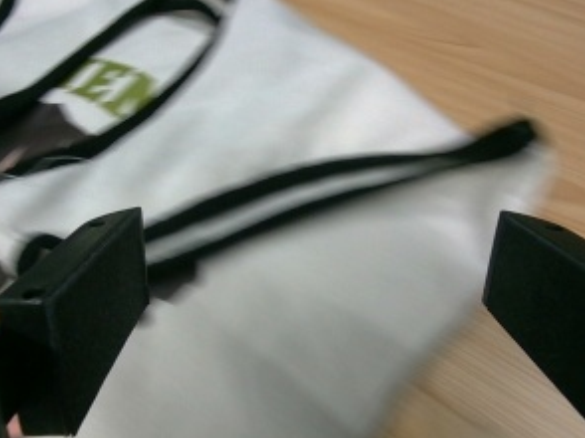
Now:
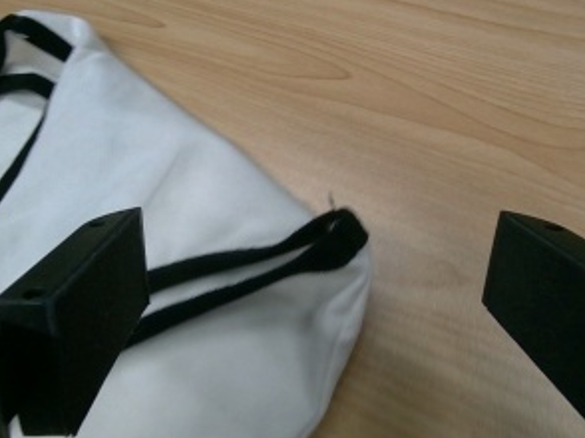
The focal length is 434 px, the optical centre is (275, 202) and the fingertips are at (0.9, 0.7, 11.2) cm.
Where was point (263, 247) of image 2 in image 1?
[430, 151]
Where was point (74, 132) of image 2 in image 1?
[254, 41]
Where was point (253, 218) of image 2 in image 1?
[417, 130]
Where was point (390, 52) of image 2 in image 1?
[512, 34]
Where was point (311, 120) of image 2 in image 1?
[450, 71]
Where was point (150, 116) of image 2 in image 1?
[322, 41]
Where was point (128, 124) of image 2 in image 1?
[304, 43]
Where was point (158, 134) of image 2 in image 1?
[331, 55]
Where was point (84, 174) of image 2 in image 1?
[265, 76]
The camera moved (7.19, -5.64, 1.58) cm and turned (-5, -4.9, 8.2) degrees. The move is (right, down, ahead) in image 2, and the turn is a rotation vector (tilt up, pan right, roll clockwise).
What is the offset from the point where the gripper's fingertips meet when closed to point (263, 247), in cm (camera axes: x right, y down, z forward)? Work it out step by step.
Match in image 1: (430, 151)
Lens distortion: small
Corrected for the turn = (430, 151) rotated by (5, 4.9, -8.2) degrees = (464, 84)
Parallax in x = 464 - 263 = 201 px
Pixels from centre = 464 - 275 = 189 px
Depth = (focal length * move right - pixels from centre * move ahead) / parallax = (434 * 7.19 - 189 * 1.58) / 201 = (3120.46 - 298.62) / 201 = 2821.84 / 201 = 14.0 cm
Right of the camera = (x - centre x) * depth / focal length = (263 - 275) * 14.0 / 434 = -0.4 cm
Down from the camera = (y - centre y) * depth / focal length = (247 - 202) * 14.0 / 434 = 1.5 cm
Offset = (right, down, depth) - fingertips = (-0.4, 1.5, 14.0) - (0.9, 0.7, 11.2) = (-1.3, 0.8, 2.8) cm
If I closed now, would that point be between the fingertips? no
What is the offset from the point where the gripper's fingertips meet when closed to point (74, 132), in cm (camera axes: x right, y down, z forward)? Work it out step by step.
Match in image 1: (254, 41)
Lens distortion: small
Corrected for the turn = (254, 41) rotated by (5, 4.9, -8.2) degrees = (265, -1)
Parallax in x = 265 - 74 = 191 px
Pixels from centre = 265 - 275 = -10 px
Depth = (focal length * move right - pixels from centre * move ahead) / parallax = (434 * 7.19 - (-10) * 1.58) / 191 = (3120.46 - (-15.8)) / 191 = 3136.26 / 191 = 16.4 cm
Right of the camera = (x - centre x) * depth / focal length = (74 - 275) * 16.4 / 434 = -7.6 cm
Down from the camera = (y - centre y) * depth / focal length = (132 - 202) * 16.4 / 434 = -2.6 cm
Offset = (right, down, depth) - fingertips = (-7.6, -2.6, 16.4) - (0.9, 0.7, 11.2) = (-8.5, -3.3, 5.2) cm
If I closed now, would that point be between the fingertips? no
